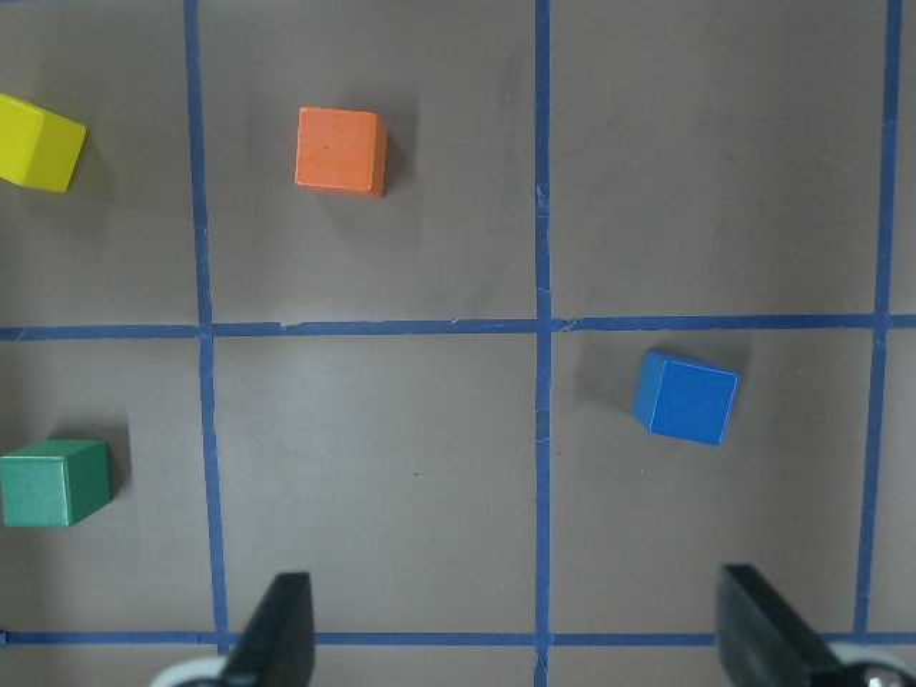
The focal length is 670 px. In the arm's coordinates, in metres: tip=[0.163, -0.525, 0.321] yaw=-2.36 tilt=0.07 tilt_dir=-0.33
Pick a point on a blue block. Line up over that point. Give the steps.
Blue block: pixel (684, 397)
Going straight down, the gripper lands at: (493, 401)
Gap right in the image ~ 0.122 m
Gap up in the image ~ 0.008 m
Image right, in the arm's axes = (cos(yaw), sin(yaw)) = (cos(-2.36), sin(-2.36)) = (-0.710, -0.704)
Image up, in the arm's axes = (-sin(yaw), cos(yaw)) = (0.704, -0.710)
Move = gap right * image right + gap up * image up = 0.122 * (-0.710, -0.704) + 0.008 * (0.704, -0.710) = (-0.081, -0.092) m
Target = tip + move = (0.163, -0.525) + (-0.081, -0.092) = (0.082, -0.617) m
Length of the move = sqrt((-0.081)**2 + (-0.092)**2) = 0.123 m
Lined up before the move (within 0.02 m)? 0.123 >= 0.02, so no
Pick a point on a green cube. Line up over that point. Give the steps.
Green cube: pixel (55, 485)
Going straight down, the gripper lands at: (493, 401)
Gap right in the image ~ -0.297 m
Gap up in the image ~ -0.046 m
Image right, in the arm's axes = (cos(yaw), sin(yaw)) = (cos(-2.36), sin(-2.36)) = (-0.710, -0.704)
Image up, in the arm's axes = (-sin(yaw), cos(yaw)) = (0.704, -0.710)
Move = gap right * image right + gap up * image up = -0.297 * (-0.710, -0.704) + (-0.046) * (0.704, -0.710) = (0.178, 0.242) m
Target = tip + move = (0.163, -0.525) + (0.178, 0.242) = (0.341, -0.283) m
Length of the move = sqrt(0.178**2 + 0.242**2) = 0.300 m
Lined up before the move (within 0.02 m)? 0.300 >= 0.02, so no
